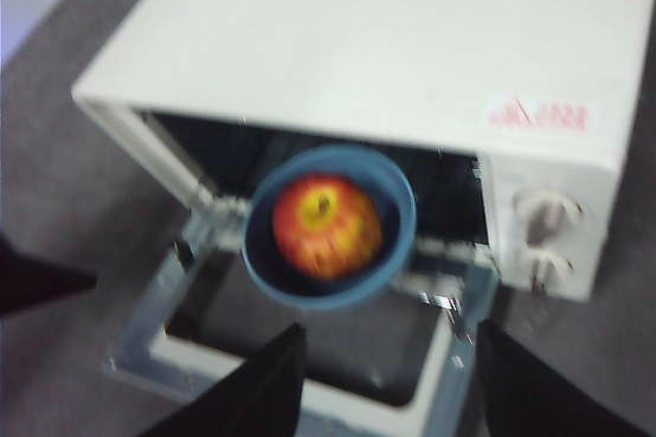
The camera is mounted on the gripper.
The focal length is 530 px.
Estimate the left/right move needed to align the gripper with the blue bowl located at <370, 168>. The sideways correction needed to align the end effector with the blue bowl located at <370, 168> is 0.5 inches to the left.
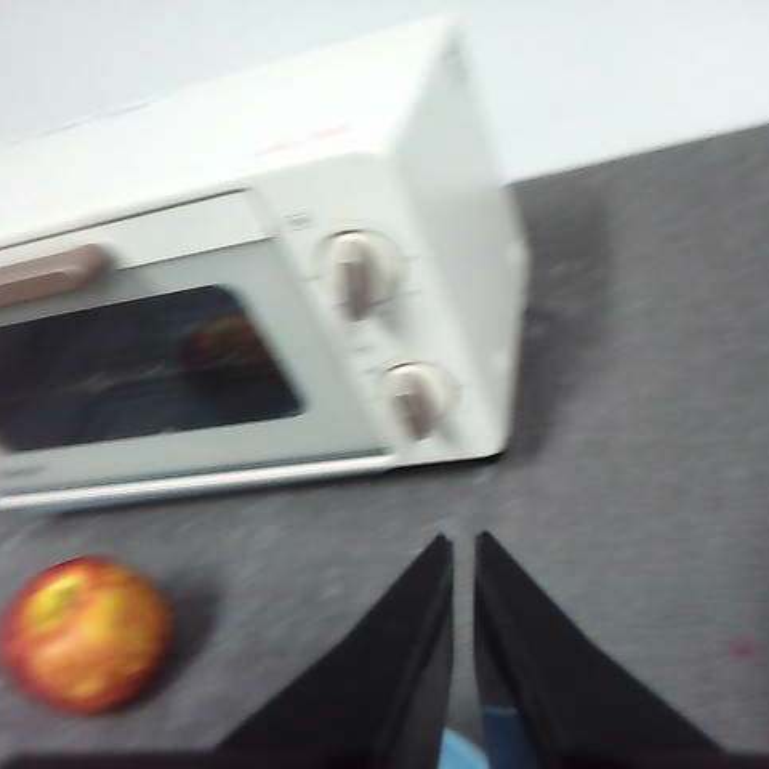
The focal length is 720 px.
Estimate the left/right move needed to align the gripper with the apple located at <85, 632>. The sideways correction needed to align the end effector with the apple located at <85, 632> is 6.8 inches to the left.
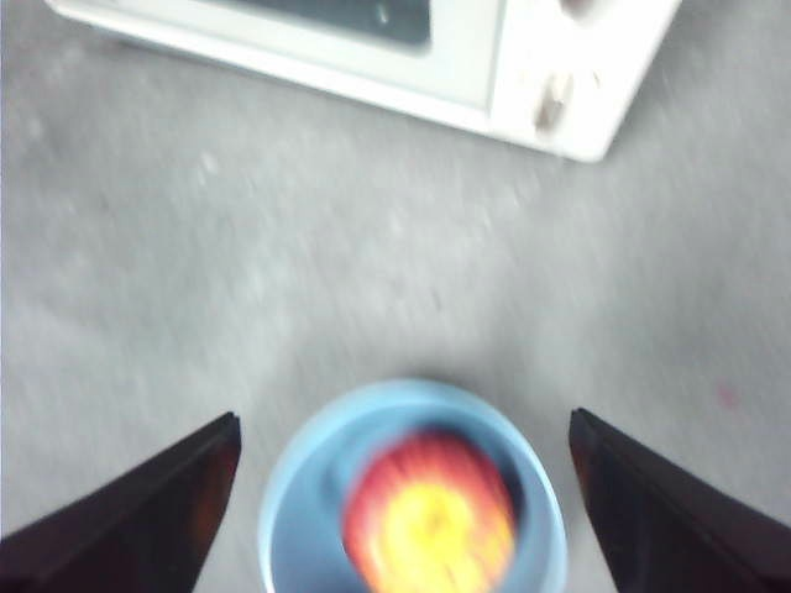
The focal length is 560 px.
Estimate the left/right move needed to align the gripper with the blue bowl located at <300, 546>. The sideways correction needed to align the end effector with the blue bowl located at <300, 546> is 1.8 inches to the left.
